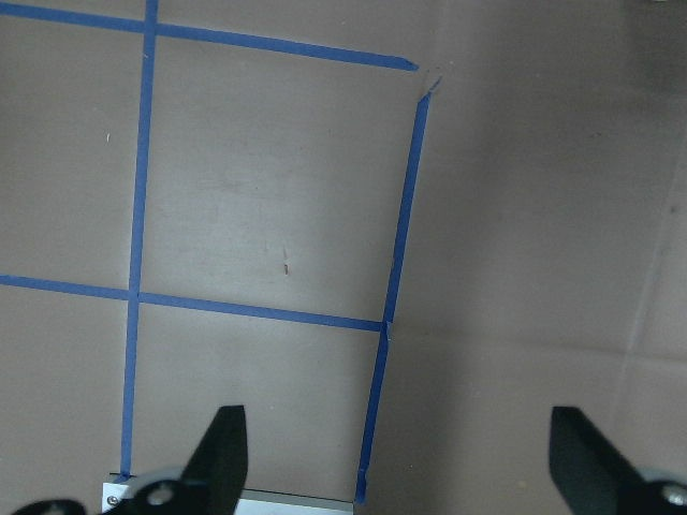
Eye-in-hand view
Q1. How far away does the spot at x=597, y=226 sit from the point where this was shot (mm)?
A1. Estimated at 459 millimetres.

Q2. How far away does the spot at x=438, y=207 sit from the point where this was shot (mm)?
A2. Estimated at 453 millimetres.

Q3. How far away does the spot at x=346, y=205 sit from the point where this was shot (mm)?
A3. Estimated at 451 millimetres.

